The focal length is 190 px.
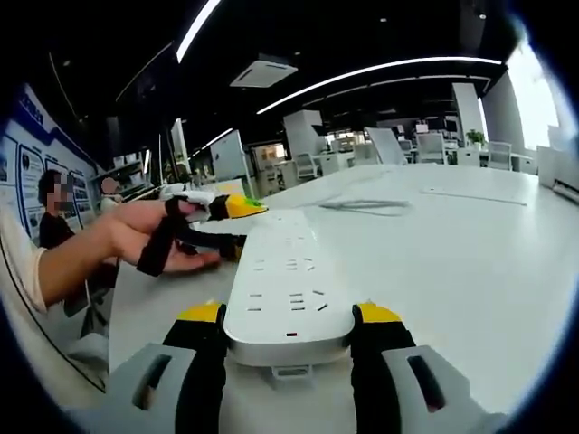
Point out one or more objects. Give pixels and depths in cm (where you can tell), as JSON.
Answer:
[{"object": "white power strip", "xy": [290, 285], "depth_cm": 12.1}, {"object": "white counter", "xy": [470, 262]}]

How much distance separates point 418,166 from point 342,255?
78.6 cm

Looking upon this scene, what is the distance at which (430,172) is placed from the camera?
1.826 ft

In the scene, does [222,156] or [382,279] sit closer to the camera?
[382,279]

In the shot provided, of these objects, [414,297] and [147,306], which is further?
[147,306]

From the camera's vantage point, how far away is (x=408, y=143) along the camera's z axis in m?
4.099

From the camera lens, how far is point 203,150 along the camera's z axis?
4720 millimetres

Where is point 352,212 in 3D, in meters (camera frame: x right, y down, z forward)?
(0.118, -0.015, 0.340)

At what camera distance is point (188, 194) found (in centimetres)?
21.2

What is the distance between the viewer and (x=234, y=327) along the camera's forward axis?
84 mm

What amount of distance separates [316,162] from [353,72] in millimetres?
2250

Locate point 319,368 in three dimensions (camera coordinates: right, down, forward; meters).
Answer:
(0.019, 0.090, 0.088)

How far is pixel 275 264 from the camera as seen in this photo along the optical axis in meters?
0.145

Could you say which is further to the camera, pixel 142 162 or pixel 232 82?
pixel 142 162

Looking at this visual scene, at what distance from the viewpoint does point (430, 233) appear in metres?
0.200

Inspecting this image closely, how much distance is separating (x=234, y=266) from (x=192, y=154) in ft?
18.191

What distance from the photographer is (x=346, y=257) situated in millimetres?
204

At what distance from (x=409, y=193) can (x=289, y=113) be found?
5946mm
